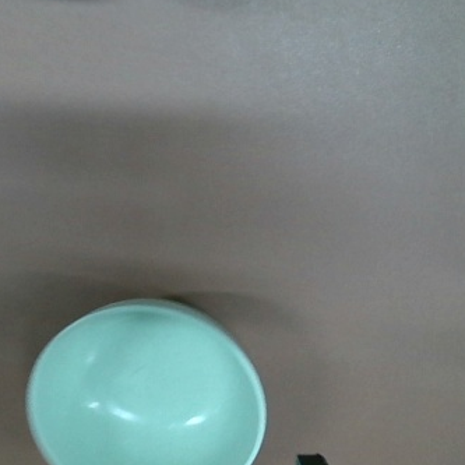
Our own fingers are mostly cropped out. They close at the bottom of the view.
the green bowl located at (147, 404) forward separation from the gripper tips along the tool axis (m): 0.187
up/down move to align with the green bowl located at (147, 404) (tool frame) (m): 0.053 down
